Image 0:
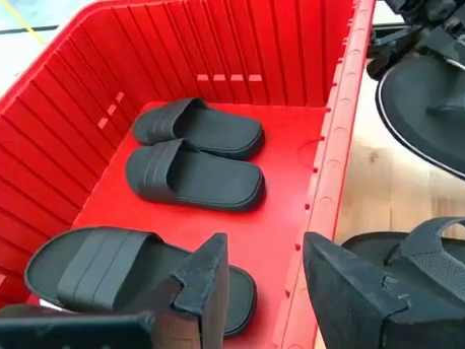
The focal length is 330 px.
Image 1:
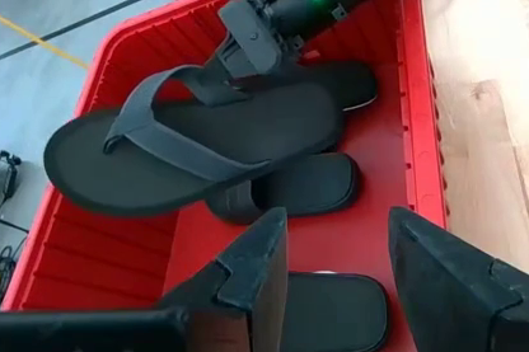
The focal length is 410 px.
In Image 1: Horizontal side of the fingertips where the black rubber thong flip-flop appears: left
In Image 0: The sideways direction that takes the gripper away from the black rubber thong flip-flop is left.
